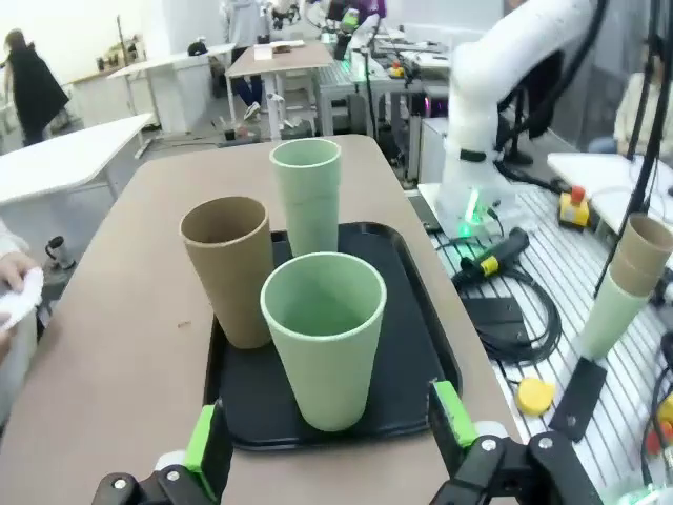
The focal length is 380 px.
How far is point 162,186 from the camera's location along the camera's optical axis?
756 millimetres

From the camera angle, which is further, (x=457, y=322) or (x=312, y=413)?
(x=457, y=322)

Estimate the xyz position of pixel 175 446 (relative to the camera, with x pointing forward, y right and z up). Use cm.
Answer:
(32.6, -15.6, -18.6)

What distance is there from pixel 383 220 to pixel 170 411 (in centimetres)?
42.5

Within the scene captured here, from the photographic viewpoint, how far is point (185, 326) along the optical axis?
17.80 inches

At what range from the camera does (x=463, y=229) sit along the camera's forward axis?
2.548 ft

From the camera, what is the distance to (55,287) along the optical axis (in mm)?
1244

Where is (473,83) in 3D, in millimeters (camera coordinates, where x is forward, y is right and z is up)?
(640, 271, 336)

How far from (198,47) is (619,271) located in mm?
3377

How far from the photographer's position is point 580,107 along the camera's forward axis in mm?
2597

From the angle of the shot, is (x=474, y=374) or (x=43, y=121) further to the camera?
(x=43, y=121)

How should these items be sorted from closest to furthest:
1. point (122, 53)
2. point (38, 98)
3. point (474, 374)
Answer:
point (474, 374) → point (38, 98) → point (122, 53)

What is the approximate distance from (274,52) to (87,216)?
164.0cm

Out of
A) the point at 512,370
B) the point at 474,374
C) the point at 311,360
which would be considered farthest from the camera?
the point at 512,370

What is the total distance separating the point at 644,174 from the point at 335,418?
0.525 meters

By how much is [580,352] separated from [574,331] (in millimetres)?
50

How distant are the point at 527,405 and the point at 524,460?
0.476 meters

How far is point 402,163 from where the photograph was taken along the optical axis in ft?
7.277

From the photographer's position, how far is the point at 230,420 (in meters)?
0.352

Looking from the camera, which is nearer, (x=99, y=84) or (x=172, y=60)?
(x=172, y=60)

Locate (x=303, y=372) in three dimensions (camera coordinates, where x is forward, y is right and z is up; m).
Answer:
(0.264, -0.020, -0.081)

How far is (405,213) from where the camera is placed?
2.058 feet

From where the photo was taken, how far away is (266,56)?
2.074m
